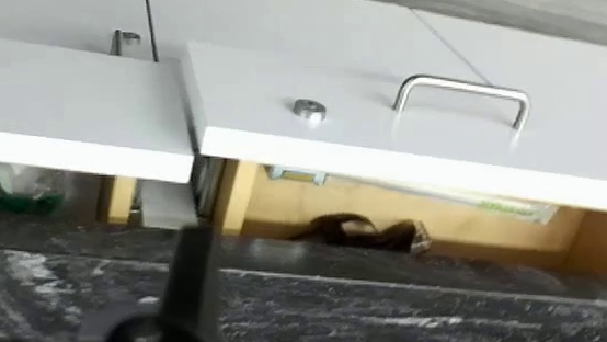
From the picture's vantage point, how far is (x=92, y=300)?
484mm

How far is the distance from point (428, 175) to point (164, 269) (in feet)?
0.64

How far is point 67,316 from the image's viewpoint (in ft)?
1.60

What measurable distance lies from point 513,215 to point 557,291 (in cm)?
15.6

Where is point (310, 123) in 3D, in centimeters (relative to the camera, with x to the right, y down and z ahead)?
(0.5, -3.3, 54.8)

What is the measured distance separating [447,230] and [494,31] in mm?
680

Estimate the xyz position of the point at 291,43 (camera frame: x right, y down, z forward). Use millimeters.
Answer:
(-14, -153, 961)

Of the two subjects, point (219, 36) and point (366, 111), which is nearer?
point (366, 111)

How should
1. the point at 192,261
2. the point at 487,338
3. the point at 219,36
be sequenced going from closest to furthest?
1. the point at 192,261
2. the point at 487,338
3. the point at 219,36

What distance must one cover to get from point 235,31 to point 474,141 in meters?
0.44

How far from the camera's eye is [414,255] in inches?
21.82

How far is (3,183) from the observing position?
0.57 meters

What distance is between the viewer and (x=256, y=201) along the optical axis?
2.162ft

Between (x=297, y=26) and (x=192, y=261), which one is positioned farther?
(x=297, y=26)

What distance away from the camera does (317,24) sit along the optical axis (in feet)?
3.48

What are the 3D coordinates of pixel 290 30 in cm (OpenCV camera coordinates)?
(-1.6, -17.7, 101.0)

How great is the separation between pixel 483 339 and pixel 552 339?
5.4cm

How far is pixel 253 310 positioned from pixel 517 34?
93.8 cm

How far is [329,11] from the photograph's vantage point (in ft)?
3.77

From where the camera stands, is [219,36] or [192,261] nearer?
[192,261]

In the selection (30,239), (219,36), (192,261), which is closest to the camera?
(192,261)

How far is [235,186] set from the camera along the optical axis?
0.55 metres

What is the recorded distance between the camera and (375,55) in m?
1.00
